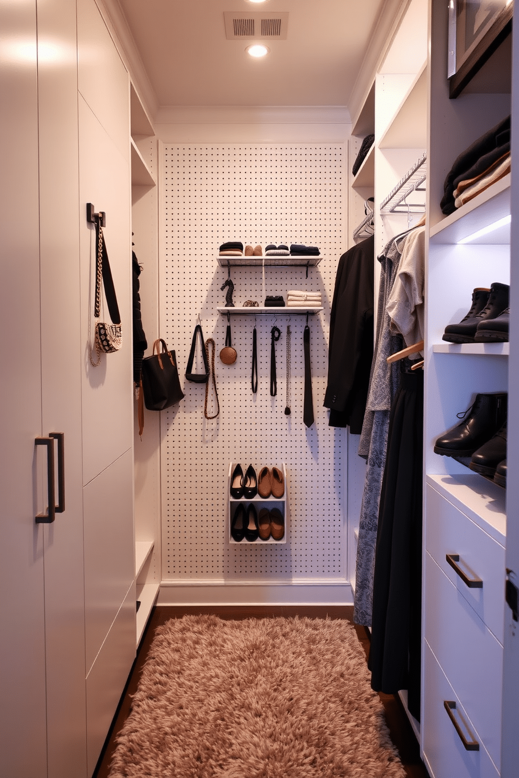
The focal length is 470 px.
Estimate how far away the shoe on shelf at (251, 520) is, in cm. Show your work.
Edge pixels: (252, 503), (250, 541)
Actual span parallel to the image plane ≈ 22.6 cm
Span in pixels = √((252 − 250)² + (541 − 503)²) = 38 px
Distance = focal length × actual span ÷ span in pixels = 470 × 22.6 ÷ 38 = 279.5 cm
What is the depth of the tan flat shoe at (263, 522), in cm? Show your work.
Edge pixels: (263, 508), (265, 540)
Actual span parallel to the image plane ≈ 19.3 cm
Span in pixels = √((265 − 263)² + (540 − 508)²) = 32 px
Distance = focal length × actual span ÷ span in pixels = 470 × 19.3 ÷ 32 = 283.5 cm
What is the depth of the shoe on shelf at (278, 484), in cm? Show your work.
Edge pixels: (276, 467), (276, 498)
Actual span parallel to the image plane ≈ 18.5 cm
Span in pixels = 498 − 467 = 31 px
Distance = focal length × actual span ÷ span in pixels = 470 × 18.5 ÷ 31 = 280.5 cm
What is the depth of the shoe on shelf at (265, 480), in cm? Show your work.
Edge pixels: (265, 466), (264, 498)
Actual span parallel to the image plane ≈ 18.7 cm
Span in pixels = √((265 − 264)² + (498 − 466)²) = 32 px
Distance = focal length × actual span ÷ span in pixels = 470 × 18.7 ÷ 32 = 274.7 cm
